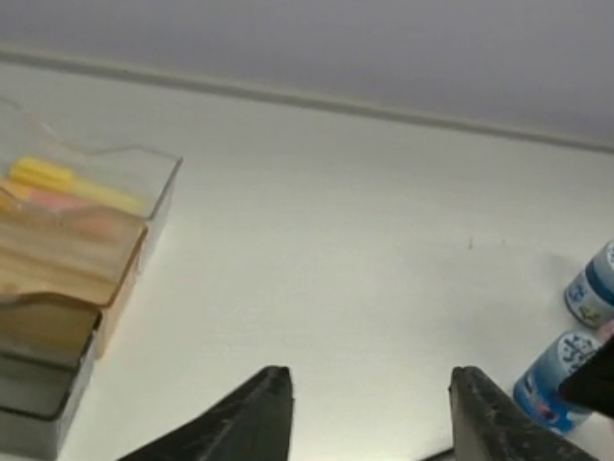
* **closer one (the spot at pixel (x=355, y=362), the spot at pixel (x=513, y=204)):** The spot at pixel (x=355, y=362)
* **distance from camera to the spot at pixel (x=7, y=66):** 656 mm
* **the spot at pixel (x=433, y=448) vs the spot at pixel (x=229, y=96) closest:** The spot at pixel (x=433, y=448)
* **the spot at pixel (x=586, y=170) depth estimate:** 832 mm
